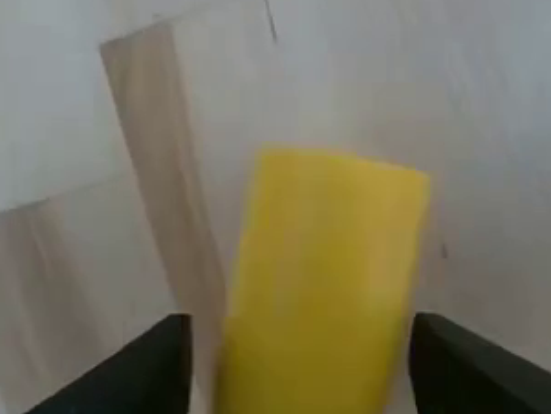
The image puts the spot at (x=449, y=101) at a depth of 9.9 centimetres.
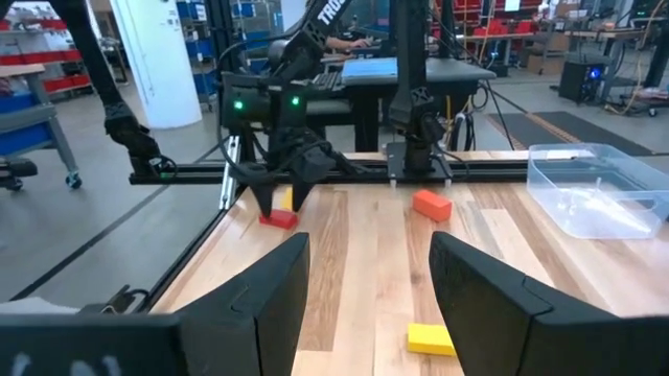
The image puts the spot at (x=374, y=237) at a depth of 52.6 centimetres.
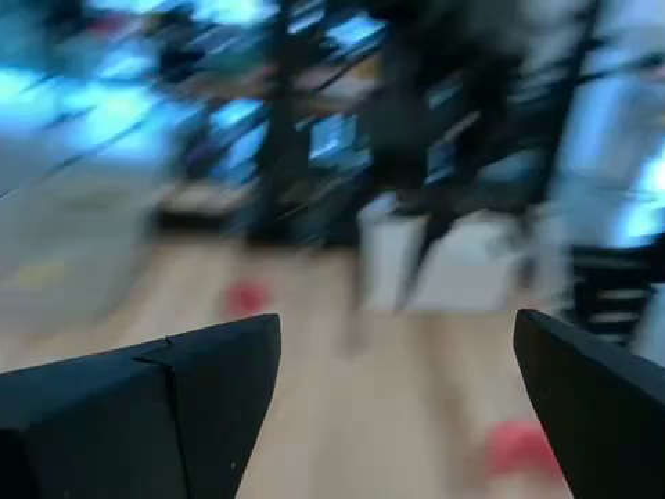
The image puts the spot at (x=567, y=469) at a depth of 8.2 centimetres.
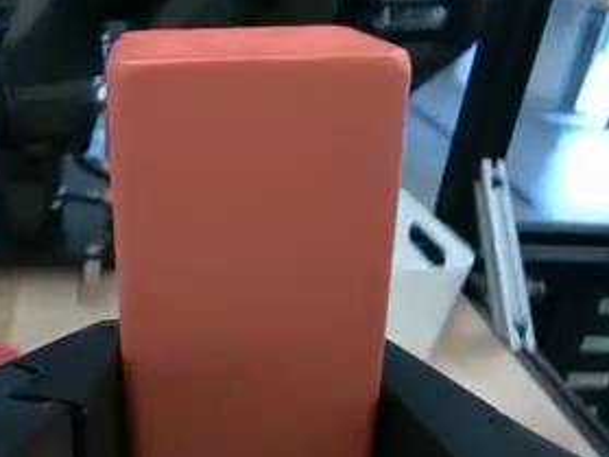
The image puts the spot at (x=86, y=110) at a depth of 50.9 centimetres.
